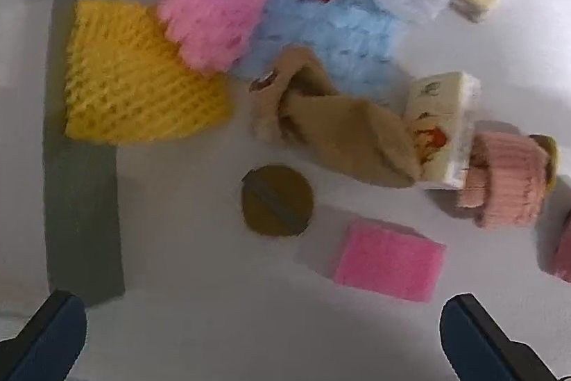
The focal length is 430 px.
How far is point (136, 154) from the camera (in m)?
0.319
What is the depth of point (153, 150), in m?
0.319
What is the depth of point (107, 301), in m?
0.280
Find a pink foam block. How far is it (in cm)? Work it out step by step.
Pixel: (381, 260)
Endpoints: (381, 293), (399, 232)
Span in pixels = sqrt((399 - 381)**2 + (293 - 232)**2) = 64 px
True span ~ 4.3 cm
Distance from the camera = focal length * true span / span in pixels = 430 * 4.3 / 64 = 28.9 cm
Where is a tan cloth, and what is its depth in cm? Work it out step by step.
Pixel: (354, 138)
Endpoints: (263, 77), (408, 186)
Span in pixels = sqrt((408 - 263)**2 + (186 - 77)**2) = 181 px
True span ~ 11.7 cm
Distance from the camera = focal length * true span / span in pixels = 430 * 11.7 / 181 = 27.8 cm
